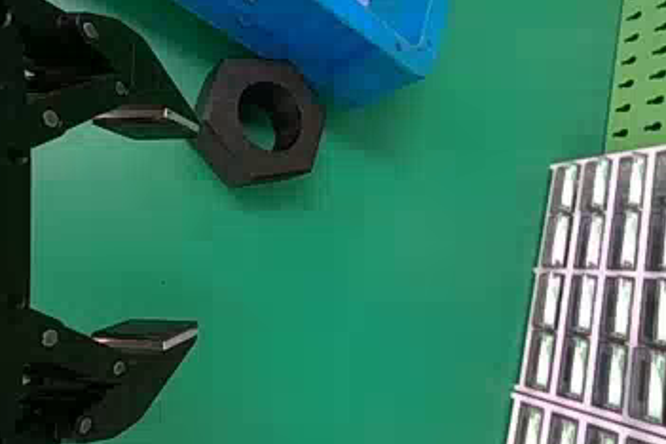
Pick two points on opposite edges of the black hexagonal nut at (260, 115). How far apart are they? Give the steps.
Real size ≈ 8.7 cm
Endpoints: (254, 183), (266, 62)
Size in pixels = sqrt((266 - 254)^2 + (183 - 62)^2) = 122 px
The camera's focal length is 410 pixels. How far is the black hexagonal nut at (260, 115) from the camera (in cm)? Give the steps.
Distance from the camera = focal length * real size / size in pixels = 410 * 8.7 / 122 = 29.2 cm
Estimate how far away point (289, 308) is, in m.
0.350
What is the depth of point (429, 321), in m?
0.453
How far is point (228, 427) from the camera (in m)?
0.314
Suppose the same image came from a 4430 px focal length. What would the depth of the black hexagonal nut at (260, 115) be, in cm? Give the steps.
Distance from the camera = focal length * real size / size in pixels = 4430 * 8.7 / 122 = 315.9 cm
